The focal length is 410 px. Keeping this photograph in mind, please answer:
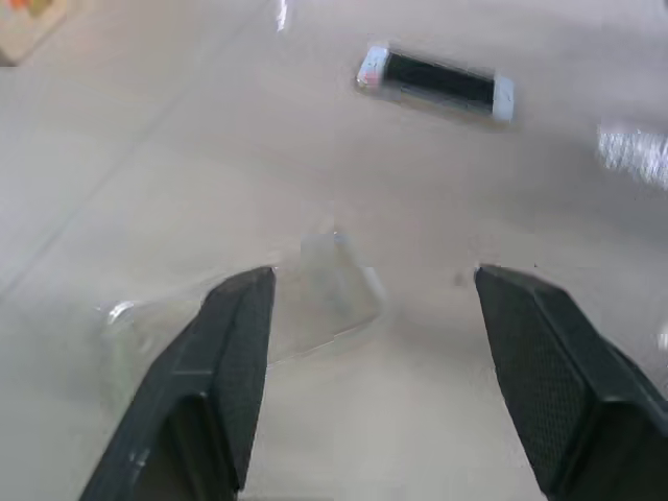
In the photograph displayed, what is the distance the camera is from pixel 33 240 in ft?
0.678

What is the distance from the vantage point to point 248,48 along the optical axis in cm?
30.1

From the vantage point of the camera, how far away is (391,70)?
302mm

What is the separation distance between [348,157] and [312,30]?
13.5 centimetres

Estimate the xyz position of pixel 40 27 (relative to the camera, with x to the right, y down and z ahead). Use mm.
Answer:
(-208, -160, 288)

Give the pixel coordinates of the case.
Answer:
(312, 304)

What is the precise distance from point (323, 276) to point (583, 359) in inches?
5.88

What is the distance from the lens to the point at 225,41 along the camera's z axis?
30.3 cm

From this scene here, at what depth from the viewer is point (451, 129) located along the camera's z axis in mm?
277

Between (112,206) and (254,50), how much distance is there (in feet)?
0.521

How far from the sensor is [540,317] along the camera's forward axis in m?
0.071

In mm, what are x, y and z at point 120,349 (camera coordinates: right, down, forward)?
(-94, 43, 181)

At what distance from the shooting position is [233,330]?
0.070 metres

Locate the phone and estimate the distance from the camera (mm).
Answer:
(434, 81), 300 mm

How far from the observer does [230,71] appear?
0.286 meters

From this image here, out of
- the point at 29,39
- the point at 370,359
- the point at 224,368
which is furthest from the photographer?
the point at 29,39

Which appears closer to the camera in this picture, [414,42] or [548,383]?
[548,383]

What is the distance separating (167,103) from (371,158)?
13.7cm

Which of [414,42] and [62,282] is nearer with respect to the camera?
[62,282]
